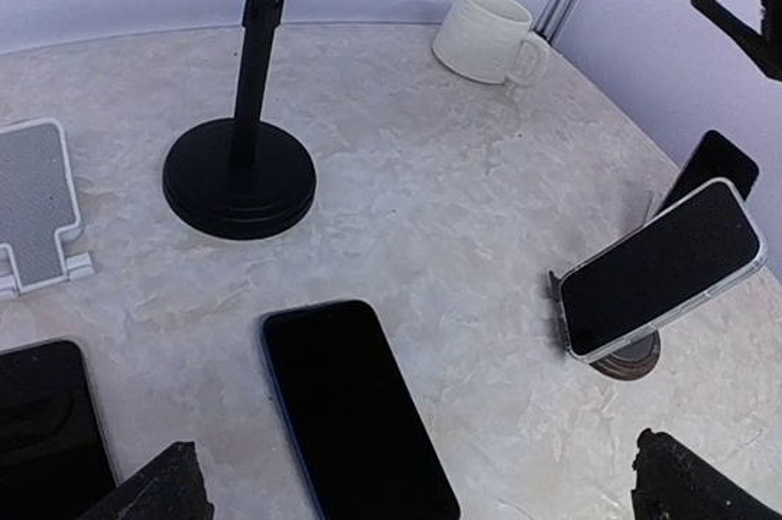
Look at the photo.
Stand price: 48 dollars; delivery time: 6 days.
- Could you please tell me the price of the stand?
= 48 dollars.
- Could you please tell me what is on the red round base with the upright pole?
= The round base is actually black.
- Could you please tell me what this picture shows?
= It shows a pale, marbled tabletop with several dark-screened devices, some lying flat and some propped up, along with a mug, a black round-based stand and a grey and white holder.
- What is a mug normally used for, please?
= Drinking hot beverages.
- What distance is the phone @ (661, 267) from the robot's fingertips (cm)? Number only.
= 26.4
